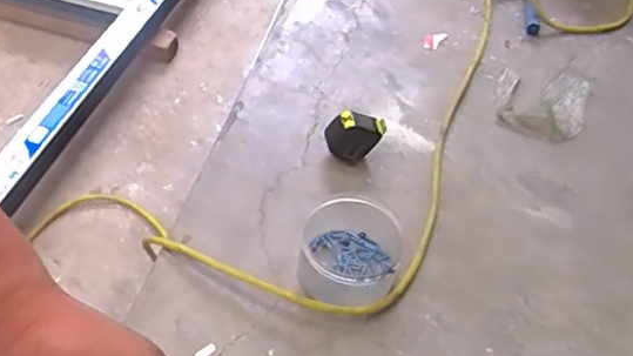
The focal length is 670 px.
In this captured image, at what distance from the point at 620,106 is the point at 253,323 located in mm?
591

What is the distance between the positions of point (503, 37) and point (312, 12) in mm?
293

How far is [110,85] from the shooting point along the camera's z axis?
4.370ft

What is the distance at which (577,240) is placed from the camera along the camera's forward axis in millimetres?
790

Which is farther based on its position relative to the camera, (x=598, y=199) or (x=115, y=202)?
(x=115, y=202)

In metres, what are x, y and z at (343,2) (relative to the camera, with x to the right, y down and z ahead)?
(0.043, -0.282, 1.079)

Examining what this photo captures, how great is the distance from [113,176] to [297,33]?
42.4cm

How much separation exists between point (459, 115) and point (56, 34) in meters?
0.89

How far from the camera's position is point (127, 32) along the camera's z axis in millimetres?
1318

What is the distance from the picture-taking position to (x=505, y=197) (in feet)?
2.73

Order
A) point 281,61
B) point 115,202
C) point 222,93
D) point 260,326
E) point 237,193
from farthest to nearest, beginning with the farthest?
point 222,93, point 115,202, point 281,61, point 237,193, point 260,326

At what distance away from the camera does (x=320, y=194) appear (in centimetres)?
82.3

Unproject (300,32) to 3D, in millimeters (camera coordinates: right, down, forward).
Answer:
(-25, -223, 1022)

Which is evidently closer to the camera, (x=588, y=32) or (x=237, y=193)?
(x=237, y=193)

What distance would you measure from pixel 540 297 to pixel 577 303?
38 millimetres

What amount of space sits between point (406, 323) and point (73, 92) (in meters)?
0.75

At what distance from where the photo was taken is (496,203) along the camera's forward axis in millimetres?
824

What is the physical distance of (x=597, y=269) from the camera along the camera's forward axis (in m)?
0.77

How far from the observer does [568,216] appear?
811 mm

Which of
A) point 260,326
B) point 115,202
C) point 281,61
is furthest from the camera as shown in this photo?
point 115,202

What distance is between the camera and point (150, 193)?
1.15 m

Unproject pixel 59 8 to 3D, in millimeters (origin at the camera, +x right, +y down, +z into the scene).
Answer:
(-543, -357, 1393)

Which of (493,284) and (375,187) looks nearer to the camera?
(493,284)
